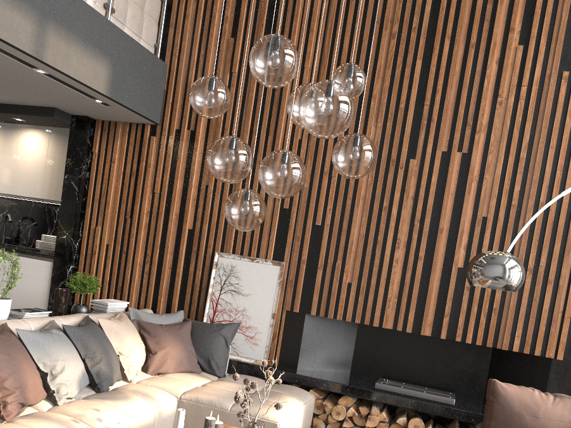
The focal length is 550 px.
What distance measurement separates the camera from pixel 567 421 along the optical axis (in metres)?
3.47

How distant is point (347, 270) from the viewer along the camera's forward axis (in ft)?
16.6

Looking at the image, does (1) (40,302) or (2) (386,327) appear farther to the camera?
(1) (40,302)

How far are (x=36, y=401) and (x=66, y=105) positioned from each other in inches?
131

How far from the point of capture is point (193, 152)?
223 inches

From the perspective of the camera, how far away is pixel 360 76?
269cm

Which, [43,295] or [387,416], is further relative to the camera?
[43,295]

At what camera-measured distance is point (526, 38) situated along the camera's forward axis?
193 inches

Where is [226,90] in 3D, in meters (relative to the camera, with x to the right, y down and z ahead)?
(-0.26, -0.55, 2.60)

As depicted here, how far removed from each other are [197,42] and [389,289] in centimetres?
309

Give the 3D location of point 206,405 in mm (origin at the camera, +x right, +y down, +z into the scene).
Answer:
(-582, 1405, 3931)

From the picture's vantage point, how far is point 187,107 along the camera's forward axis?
574 centimetres

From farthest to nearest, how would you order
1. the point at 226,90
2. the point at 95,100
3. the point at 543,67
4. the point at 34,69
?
the point at 95,100
the point at 543,67
the point at 34,69
the point at 226,90

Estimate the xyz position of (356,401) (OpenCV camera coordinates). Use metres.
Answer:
(0.66, 1.73, 4.96)

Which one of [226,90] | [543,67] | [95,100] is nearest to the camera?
[226,90]

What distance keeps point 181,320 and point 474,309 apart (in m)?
2.63

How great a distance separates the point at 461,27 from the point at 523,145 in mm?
1156

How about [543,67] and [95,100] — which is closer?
[543,67]

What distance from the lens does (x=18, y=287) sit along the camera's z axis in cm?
602

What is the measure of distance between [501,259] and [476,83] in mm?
2329

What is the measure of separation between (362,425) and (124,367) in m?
2.14

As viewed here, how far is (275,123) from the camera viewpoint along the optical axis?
5.47 metres

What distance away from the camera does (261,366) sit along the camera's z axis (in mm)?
5033
